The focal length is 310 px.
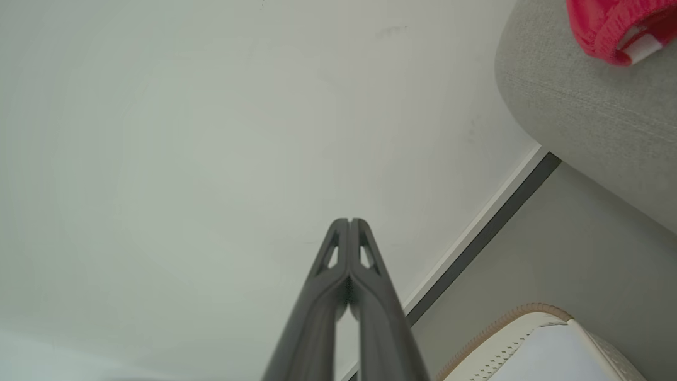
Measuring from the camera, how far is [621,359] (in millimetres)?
336

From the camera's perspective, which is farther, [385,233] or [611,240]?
[385,233]

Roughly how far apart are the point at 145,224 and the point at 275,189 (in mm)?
281

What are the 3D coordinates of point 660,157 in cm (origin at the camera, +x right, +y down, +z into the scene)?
(21.1, -2.2, 18.7)

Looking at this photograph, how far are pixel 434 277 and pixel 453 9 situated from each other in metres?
0.563

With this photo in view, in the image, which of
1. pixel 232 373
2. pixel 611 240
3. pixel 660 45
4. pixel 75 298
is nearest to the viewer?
pixel 660 45

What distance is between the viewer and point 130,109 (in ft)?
1.733

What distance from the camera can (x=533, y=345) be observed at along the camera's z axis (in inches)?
16.67

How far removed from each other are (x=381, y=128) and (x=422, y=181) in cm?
14.5

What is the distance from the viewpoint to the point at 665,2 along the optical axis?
0.146 m

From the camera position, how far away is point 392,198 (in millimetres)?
636

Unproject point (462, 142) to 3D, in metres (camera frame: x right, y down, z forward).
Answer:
(0.234, -0.093, 0.586)

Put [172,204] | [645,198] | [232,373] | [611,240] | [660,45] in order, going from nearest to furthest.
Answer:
[660,45], [645,198], [611,240], [172,204], [232,373]

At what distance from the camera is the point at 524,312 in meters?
0.398

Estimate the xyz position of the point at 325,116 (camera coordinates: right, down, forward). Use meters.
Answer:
(-0.028, -0.130, 0.551)

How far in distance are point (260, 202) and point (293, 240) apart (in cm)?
11.6

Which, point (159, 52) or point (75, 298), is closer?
point (159, 52)

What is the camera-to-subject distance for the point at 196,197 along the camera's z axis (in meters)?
0.611

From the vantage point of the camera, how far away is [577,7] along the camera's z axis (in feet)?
0.670

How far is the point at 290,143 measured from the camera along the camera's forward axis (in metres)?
0.570

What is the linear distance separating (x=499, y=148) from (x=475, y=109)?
0.101 meters

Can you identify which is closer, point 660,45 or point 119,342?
point 660,45

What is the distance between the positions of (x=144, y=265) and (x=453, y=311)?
72.5 cm
